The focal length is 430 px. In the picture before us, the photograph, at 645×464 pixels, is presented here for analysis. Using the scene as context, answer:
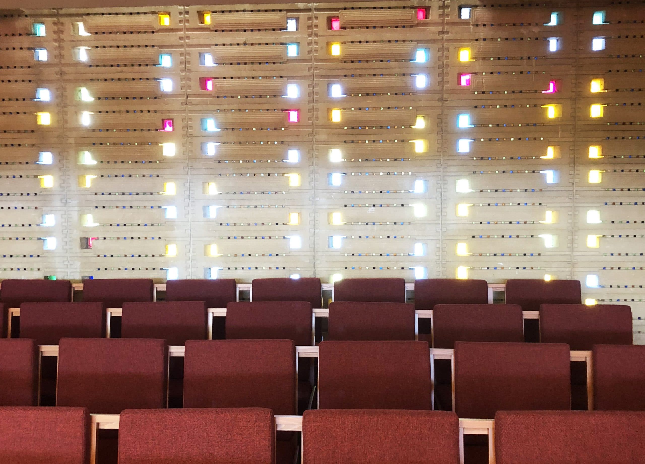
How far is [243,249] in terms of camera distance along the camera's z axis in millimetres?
4559

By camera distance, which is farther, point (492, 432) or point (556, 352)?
point (556, 352)

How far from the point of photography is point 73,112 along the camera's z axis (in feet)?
14.7

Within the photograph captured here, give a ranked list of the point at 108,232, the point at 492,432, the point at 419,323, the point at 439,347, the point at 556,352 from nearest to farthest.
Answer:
the point at 492,432 → the point at 556,352 → the point at 439,347 → the point at 419,323 → the point at 108,232

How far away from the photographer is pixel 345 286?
397 centimetres

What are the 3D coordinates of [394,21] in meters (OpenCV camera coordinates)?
(0.72, -2.11, 4.25)

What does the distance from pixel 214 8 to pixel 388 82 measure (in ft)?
6.31

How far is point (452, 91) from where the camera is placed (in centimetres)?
429

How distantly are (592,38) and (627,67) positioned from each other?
0.45 m

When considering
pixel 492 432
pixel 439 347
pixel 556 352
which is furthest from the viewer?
pixel 439 347

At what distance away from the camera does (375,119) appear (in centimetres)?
434

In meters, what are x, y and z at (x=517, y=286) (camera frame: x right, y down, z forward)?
(1.82, 0.51, 3.96)

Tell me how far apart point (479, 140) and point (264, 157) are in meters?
2.21

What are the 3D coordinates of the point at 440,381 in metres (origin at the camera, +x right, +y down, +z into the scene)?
(0.91, 1.15, 3.26)

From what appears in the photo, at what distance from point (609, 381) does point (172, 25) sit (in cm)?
475

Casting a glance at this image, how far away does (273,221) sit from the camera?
450 centimetres

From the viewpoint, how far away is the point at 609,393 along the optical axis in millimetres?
2344

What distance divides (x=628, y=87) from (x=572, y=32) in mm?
777

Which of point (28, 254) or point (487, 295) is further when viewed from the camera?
point (28, 254)

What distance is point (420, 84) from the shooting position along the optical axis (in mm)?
4301

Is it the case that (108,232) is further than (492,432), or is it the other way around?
(108,232)

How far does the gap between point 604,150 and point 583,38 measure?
3.66ft

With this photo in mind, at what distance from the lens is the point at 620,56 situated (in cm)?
418
